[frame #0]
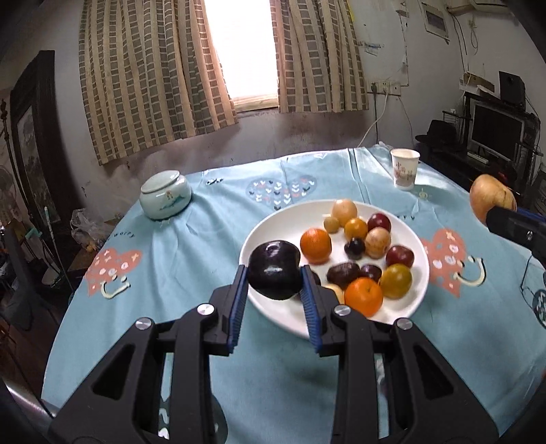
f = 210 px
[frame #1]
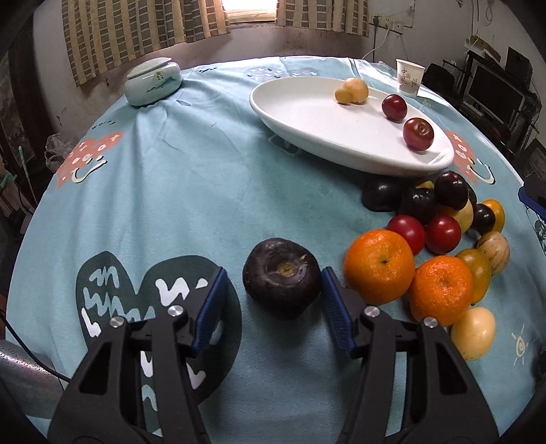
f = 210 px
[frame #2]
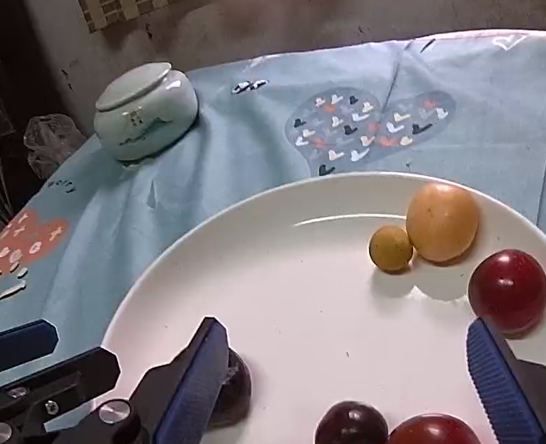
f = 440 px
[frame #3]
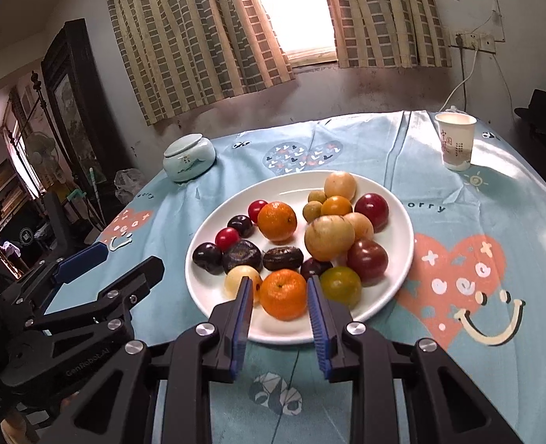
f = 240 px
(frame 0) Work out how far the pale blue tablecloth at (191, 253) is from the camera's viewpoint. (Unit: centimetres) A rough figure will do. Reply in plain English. Close to 34 centimetres.
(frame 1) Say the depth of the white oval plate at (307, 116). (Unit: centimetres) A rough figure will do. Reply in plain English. 24 centimetres, roughly.
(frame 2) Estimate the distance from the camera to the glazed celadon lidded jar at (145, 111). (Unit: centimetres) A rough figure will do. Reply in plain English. Depth: 48 centimetres.
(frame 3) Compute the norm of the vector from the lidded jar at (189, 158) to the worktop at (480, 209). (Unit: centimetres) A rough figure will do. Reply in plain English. About 56 centimetres apart.
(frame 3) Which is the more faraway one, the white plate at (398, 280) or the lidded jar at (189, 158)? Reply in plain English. It's the lidded jar.
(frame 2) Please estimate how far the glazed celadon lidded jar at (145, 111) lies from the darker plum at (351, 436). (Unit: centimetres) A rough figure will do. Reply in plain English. Roughly 42 centimetres.
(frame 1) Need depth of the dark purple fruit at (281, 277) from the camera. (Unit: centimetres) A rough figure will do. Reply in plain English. Approximately 11 centimetres.
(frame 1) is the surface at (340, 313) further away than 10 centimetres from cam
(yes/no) no
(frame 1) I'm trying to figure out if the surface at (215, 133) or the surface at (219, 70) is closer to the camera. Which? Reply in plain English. The surface at (215, 133) is closer to the camera.
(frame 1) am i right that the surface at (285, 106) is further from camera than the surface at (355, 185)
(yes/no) yes
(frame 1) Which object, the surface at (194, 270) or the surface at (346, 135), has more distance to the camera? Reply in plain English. The surface at (346, 135), I'd say.
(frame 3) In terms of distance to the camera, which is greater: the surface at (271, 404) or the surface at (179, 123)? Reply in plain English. Probably the surface at (179, 123).
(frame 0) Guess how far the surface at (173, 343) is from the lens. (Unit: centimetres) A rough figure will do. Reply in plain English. It's about 6 centimetres away.
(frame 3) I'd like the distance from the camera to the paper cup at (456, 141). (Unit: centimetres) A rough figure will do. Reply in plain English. 27 centimetres.
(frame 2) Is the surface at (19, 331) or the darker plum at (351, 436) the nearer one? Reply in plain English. The darker plum at (351, 436), it seems.
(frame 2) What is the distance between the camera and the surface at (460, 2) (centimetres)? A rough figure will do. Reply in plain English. Depth: 83 centimetres.
